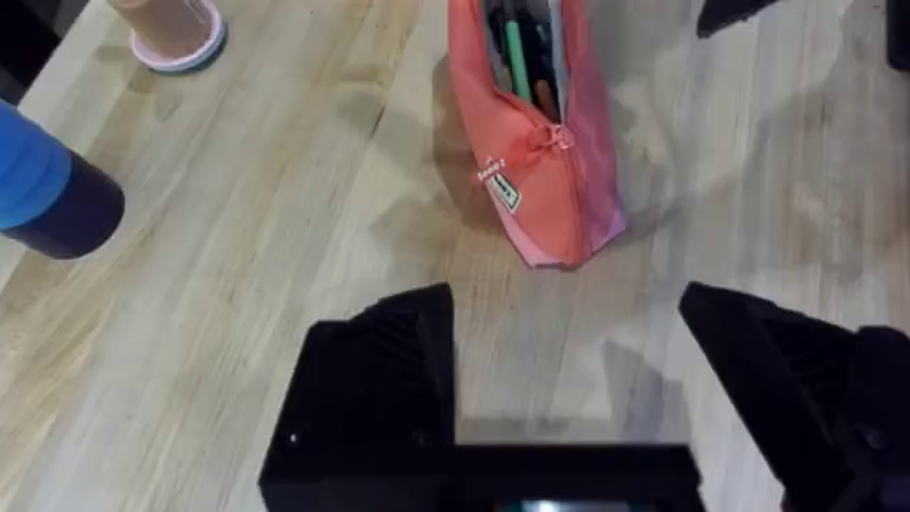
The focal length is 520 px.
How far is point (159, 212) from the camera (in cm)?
40.5
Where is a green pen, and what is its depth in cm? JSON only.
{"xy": [514, 30], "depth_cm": 38.3}
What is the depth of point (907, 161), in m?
0.379
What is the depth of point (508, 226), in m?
0.362
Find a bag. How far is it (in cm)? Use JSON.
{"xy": [545, 158], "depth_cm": 30.3}
